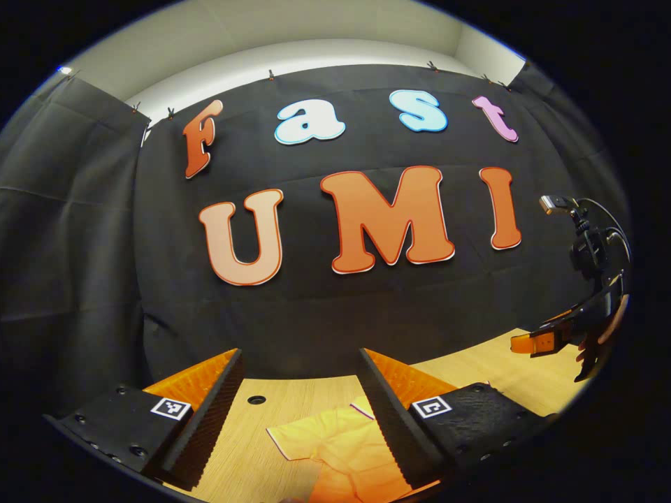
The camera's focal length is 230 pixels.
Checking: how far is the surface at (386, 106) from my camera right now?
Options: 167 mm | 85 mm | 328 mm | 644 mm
644 mm

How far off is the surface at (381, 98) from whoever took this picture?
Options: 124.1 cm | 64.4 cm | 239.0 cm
64.4 cm

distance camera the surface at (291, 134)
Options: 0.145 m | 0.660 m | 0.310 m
0.660 m

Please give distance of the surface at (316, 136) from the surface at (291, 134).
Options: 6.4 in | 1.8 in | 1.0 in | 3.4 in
3.4 in

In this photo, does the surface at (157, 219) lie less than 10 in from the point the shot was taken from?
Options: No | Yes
No

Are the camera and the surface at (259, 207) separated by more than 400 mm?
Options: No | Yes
Yes

